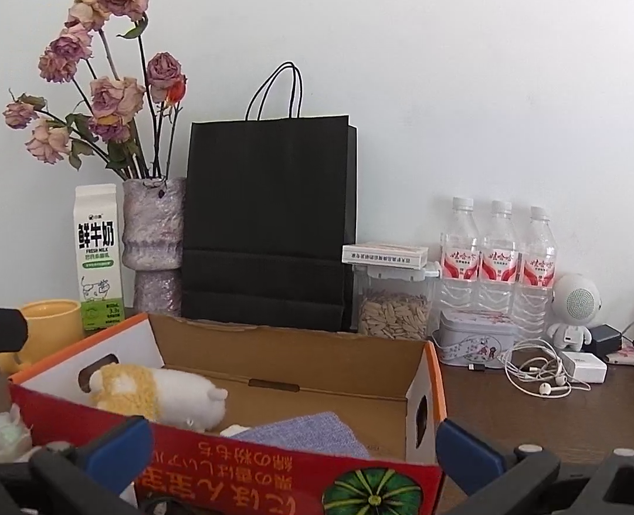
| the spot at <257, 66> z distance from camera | 0.706 m |
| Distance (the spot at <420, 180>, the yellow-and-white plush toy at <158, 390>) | 0.508 m |
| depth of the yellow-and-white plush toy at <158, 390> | 0.329 m |
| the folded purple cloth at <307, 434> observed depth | 0.324 m |
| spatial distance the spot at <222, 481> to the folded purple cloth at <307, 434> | 0.099 m |
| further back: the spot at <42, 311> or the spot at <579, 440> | the spot at <42, 311> |
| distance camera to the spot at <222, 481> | 0.239 m |
